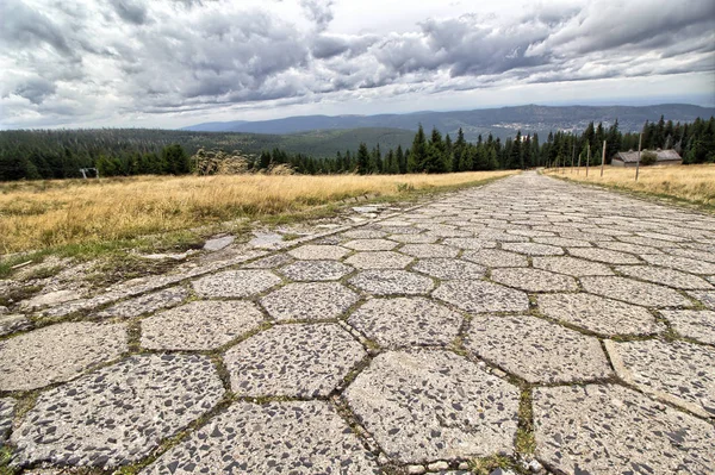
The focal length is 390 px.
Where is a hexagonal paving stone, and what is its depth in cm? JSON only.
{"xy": [118, 410], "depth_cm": 69.3}
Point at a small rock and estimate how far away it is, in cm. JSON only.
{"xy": [49, 299], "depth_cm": 111.5}
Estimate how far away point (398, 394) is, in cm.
72.6
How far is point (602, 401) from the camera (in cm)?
70.4
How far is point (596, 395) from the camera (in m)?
0.72
